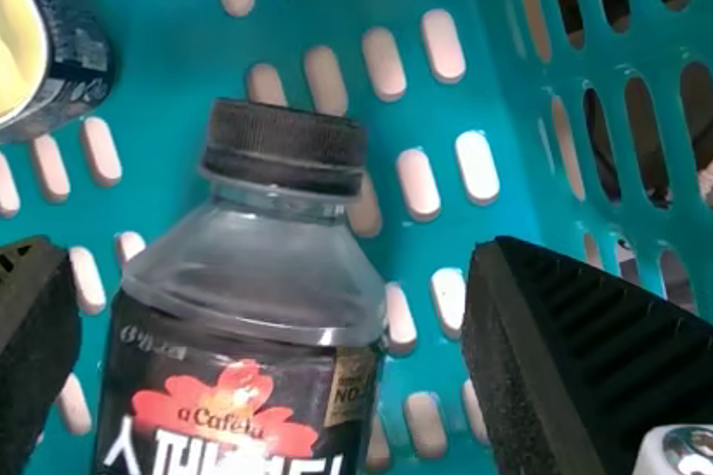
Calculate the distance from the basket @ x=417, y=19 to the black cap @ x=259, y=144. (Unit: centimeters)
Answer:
Roughly 7.3 centimeters.
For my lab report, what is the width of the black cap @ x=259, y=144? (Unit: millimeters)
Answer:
Roughly 18 millimeters.
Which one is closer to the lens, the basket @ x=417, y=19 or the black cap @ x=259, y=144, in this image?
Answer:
The black cap.
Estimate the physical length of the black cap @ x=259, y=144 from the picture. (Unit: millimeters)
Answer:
Roughly 38 millimeters.
